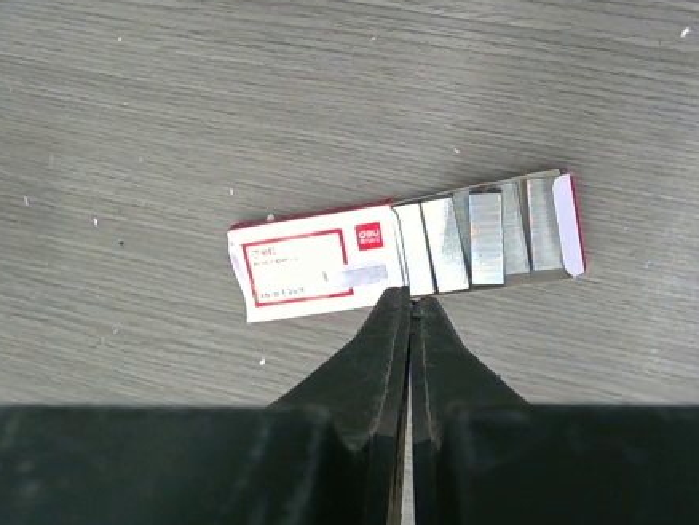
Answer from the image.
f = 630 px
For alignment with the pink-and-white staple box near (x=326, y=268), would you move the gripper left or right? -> left
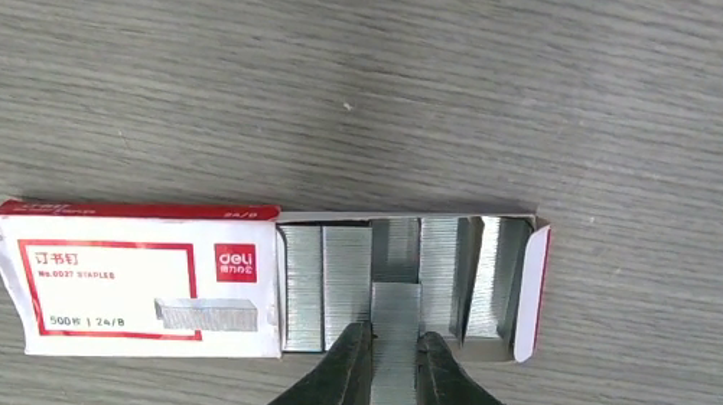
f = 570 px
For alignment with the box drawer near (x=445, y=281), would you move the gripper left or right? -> right
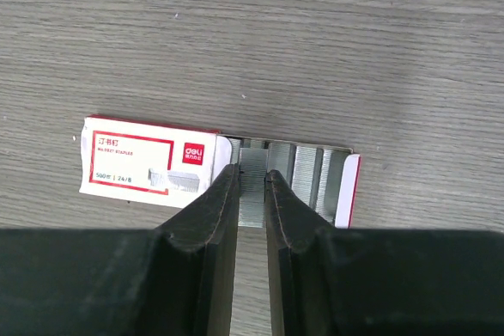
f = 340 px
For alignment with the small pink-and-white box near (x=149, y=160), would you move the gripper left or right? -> left
